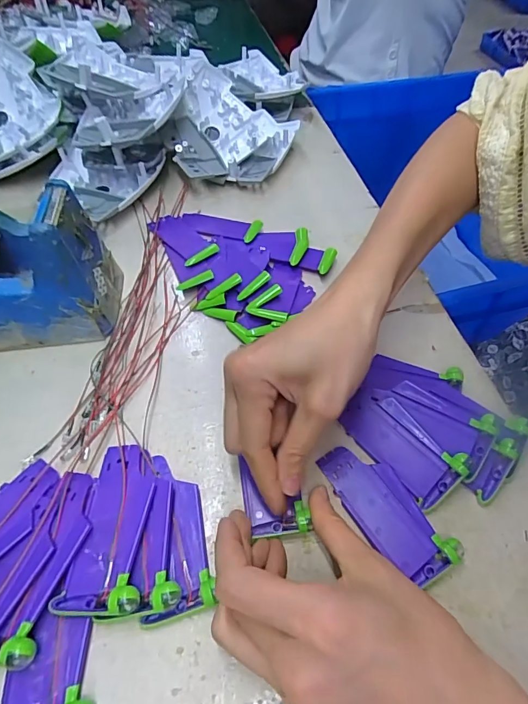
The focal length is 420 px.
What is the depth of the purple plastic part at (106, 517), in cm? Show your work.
Edges: (137, 446), (74, 615)
Actual size ~ 10.0 cm
Size in the image = sqrt((137 - 74)**2 + (615 - 446)**2) = 180 px
Distance from the camera = focal length * actual size / size in the image = 420 * 10.0 / 180 = 23.3 cm
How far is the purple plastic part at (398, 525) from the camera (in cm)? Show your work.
Edges: (327, 452), (442, 573)
Actual size ~ 10.0 cm
Size in the image = sqrt((442 - 327)**2 + (573 - 452)**2) = 167 px
Distance from the camera = focal length * actual size / size in the image = 420 * 10.0 / 167 = 25.1 cm
